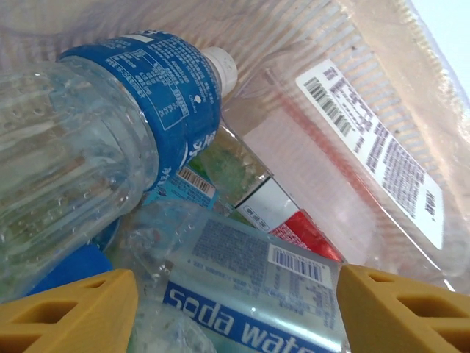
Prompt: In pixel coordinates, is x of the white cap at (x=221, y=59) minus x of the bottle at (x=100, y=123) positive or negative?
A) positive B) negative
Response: A)

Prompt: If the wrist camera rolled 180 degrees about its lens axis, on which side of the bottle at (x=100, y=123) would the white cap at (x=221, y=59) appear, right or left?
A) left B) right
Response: A)

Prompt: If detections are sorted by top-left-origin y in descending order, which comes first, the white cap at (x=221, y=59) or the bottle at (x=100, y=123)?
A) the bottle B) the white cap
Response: A)

